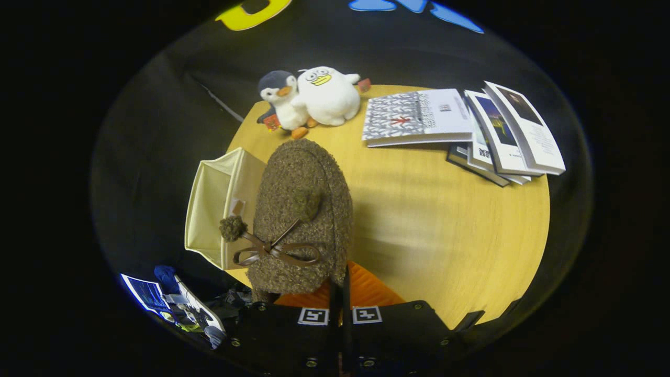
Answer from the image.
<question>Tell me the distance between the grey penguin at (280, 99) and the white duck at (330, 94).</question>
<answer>The grey penguin at (280, 99) and the white duck at (330, 94) sit about 12.1 cm from each other.</answer>
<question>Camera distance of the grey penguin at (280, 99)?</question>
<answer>Seen from the camera, the grey penguin at (280, 99) lies at a depth of 33.0 cm.</answer>
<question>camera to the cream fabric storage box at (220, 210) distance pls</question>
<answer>The depth at the cream fabric storage box at (220, 210) is 39.3 cm.</answer>
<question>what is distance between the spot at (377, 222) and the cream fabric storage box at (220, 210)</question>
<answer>The direct distance between the spot at (377, 222) and the cream fabric storage box at (220, 210) works out to 42.3 cm.</answer>
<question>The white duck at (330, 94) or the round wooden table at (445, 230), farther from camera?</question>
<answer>For the white duck at (330, 94) versus the round wooden table at (445, 230), the deeper object is the white duck.</answer>
